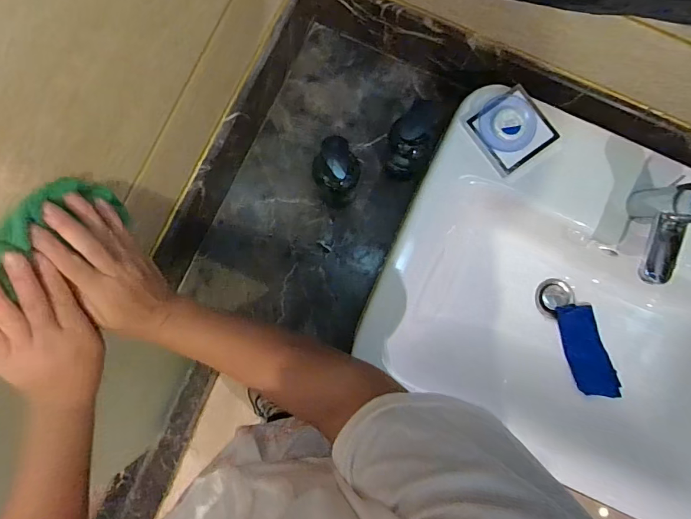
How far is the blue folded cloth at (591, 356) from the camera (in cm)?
64.8
